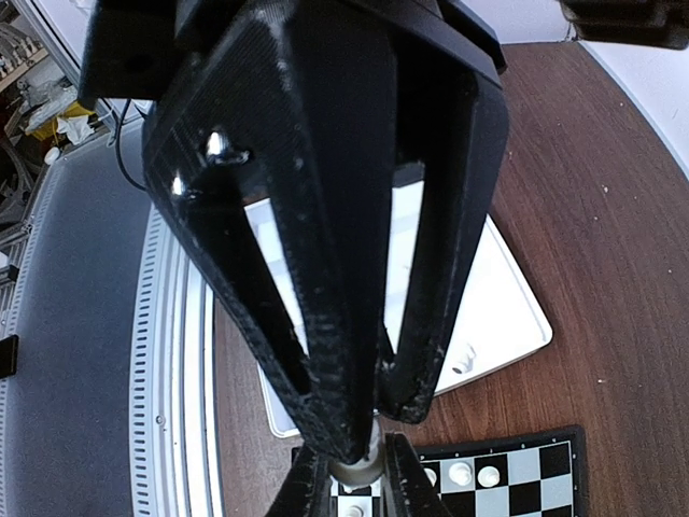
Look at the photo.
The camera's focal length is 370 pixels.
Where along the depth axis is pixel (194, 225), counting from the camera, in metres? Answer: 0.074 m.
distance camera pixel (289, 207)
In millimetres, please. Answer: 49 mm.
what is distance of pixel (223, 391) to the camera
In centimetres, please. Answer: 36.9 cm.
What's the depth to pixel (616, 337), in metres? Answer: 0.318 m.
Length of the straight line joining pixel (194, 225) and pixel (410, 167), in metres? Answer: 0.049 m.
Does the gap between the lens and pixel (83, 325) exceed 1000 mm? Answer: No.
